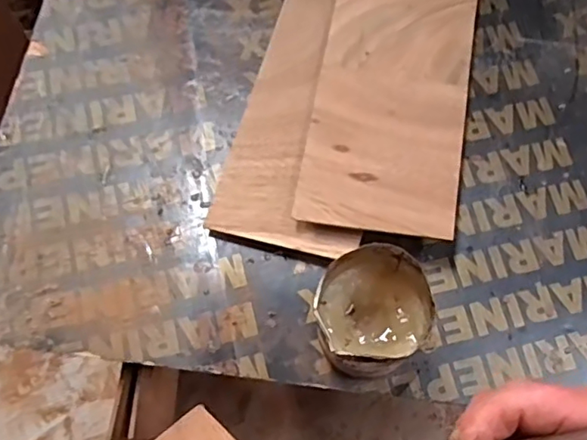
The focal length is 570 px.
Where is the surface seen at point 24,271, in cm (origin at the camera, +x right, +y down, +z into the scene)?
(-23.6, 4.8, 53.0)

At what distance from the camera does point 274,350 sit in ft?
1.611

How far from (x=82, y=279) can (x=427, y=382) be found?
0.319m

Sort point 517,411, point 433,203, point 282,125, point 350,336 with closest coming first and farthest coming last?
point 517,411 → point 350,336 → point 433,203 → point 282,125

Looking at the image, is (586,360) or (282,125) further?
(282,125)

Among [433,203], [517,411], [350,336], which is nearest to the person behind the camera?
[517,411]

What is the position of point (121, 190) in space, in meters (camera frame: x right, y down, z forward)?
(-0.158, -0.025, 0.555)

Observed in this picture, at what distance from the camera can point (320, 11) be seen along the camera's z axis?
585 mm

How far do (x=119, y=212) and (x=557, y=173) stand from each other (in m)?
0.416

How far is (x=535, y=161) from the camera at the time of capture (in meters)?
0.539

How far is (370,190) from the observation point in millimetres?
503

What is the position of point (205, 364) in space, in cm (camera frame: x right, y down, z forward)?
(-7.5, 12.6, 49.1)

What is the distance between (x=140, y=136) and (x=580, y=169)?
1.395ft

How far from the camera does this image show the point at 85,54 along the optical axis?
61.0 cm

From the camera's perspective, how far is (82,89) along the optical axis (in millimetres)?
598

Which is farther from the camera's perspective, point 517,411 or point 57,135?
point 57,135

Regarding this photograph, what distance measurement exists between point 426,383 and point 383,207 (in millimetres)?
157

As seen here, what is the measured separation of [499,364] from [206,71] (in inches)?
15.74

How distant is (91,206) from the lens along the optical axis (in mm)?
550

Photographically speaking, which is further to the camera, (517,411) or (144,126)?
(144,126)

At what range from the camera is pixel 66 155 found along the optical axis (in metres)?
0.572

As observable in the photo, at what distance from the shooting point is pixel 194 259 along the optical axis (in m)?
0.526

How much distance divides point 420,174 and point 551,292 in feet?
0.526
